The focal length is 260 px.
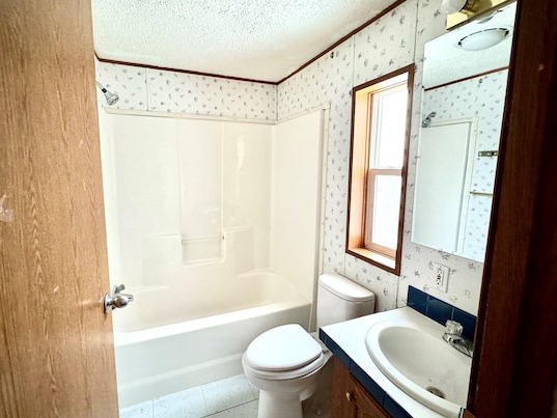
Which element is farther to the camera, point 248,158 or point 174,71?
point 248,158

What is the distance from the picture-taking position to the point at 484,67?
1.04 meters

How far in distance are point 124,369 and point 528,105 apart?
2.12m

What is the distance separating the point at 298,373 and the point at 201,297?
4.51 ft

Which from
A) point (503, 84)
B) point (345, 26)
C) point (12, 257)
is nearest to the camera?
point (12, 257)

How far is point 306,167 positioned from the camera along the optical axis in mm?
2090

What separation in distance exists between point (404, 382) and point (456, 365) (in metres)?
0.32

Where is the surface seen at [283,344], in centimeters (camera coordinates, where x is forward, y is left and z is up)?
(154, -2, -79)

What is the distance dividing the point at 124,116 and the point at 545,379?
2497 mm

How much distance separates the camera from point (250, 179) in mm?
2570

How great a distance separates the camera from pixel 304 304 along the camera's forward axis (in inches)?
80.7

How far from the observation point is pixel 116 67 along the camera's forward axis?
191 centimetres

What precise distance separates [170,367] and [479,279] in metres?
1.80

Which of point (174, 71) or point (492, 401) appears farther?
point (174, 71)

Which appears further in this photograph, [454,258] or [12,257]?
[454,258]

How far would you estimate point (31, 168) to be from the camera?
49 cm

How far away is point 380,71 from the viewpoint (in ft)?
4.68

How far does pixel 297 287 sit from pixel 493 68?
1854 millimetres

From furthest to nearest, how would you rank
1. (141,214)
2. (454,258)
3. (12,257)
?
(141,214), (454,258), (12,257)

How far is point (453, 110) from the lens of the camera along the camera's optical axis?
1.14 meters

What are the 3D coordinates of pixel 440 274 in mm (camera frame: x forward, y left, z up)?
(1215, -701, -284)

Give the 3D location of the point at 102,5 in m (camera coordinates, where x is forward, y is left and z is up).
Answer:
(1.24, 0.93, 1.07)

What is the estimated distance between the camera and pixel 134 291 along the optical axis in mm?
2182
